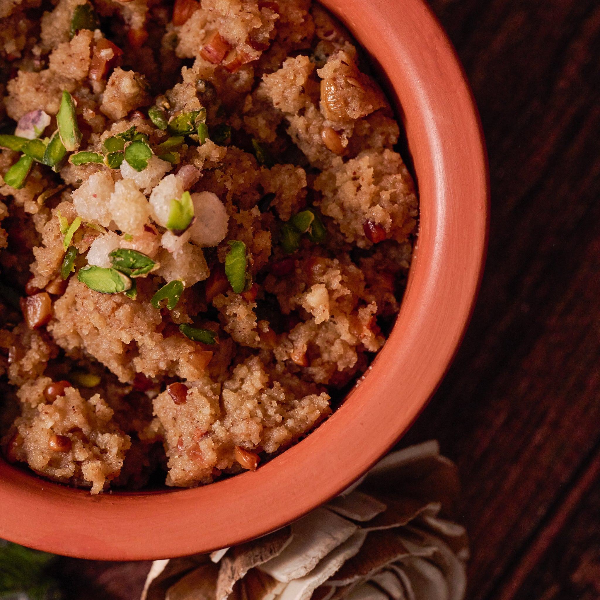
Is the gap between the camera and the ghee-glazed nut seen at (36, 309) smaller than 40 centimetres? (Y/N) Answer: Y
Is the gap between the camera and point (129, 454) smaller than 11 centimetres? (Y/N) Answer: N
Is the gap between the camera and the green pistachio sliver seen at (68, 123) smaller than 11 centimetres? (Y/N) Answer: N
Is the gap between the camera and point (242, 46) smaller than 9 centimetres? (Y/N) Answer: N
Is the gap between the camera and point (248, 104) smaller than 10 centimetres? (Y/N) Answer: N
